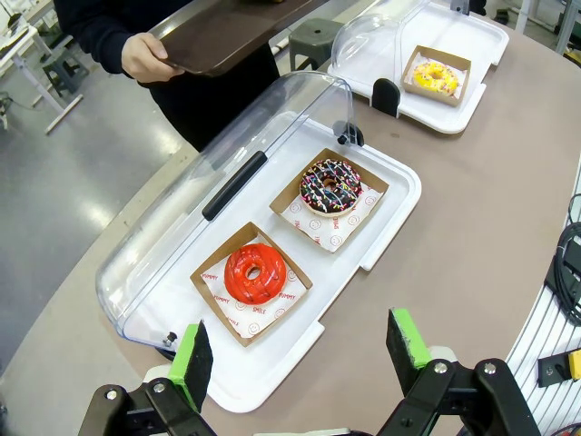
(1) How much jaw opening does the chocolate sprinkle donut @ (329, 188) require?
Solution: 8.9 cm.
(2) How much jaw opening does the red-glazed donut @ (255, 256) require?
Solution: 8.9 cm.
(3) What's the as-the-crow-flies distance from the brown paper box @ (249, 232) to the red-glazed donut @ (255, 256)?
Solution: 4.9 cm.
(4) Is the chocolate sprinkle donut @ (329, 188) farther from the camera than the yellow donut @ (432, 76), or is it the other way around?
Solution: The yellow donut.
